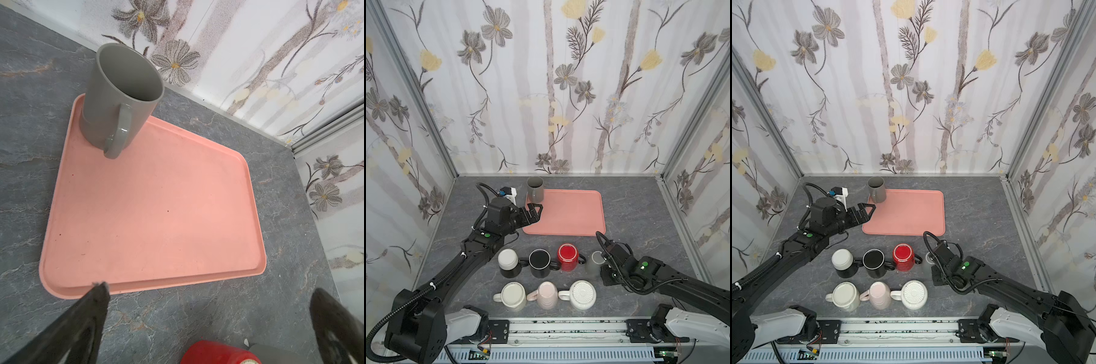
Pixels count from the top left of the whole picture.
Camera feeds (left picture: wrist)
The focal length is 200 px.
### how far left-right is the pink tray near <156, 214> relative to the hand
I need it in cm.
7.9 cm left.

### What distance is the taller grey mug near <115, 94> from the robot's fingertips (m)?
0.213 m.

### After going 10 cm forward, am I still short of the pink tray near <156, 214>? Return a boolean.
True

